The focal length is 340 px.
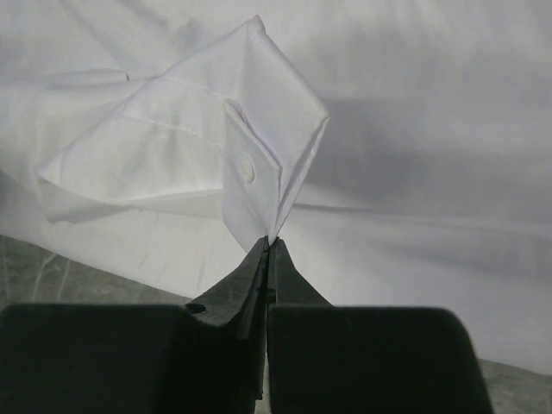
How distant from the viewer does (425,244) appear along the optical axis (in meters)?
0.229

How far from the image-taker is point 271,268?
106 millimetres

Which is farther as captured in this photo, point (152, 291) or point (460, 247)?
point (152, 291)

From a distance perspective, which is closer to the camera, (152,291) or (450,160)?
(450,160)

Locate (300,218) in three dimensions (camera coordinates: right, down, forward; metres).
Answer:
(0.013, 0.010, 0.249)

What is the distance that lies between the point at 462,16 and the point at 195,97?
0.569 feet

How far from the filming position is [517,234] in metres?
0.212

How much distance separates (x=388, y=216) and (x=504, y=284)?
3.31 inches

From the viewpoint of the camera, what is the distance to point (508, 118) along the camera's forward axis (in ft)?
0.682

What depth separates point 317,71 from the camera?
240 mm

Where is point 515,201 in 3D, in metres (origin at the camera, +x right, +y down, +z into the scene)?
(0.146, -0.002, 0.211)

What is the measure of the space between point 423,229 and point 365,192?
46mm

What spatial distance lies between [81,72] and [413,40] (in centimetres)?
27.8

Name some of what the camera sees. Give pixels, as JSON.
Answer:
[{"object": "buttoned sleeve cuff", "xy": [250, 172]}]

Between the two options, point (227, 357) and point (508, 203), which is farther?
point (508, 203)

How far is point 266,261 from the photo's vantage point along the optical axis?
11.3 centimetres

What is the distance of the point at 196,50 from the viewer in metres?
0.265

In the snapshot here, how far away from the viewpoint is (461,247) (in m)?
0.222
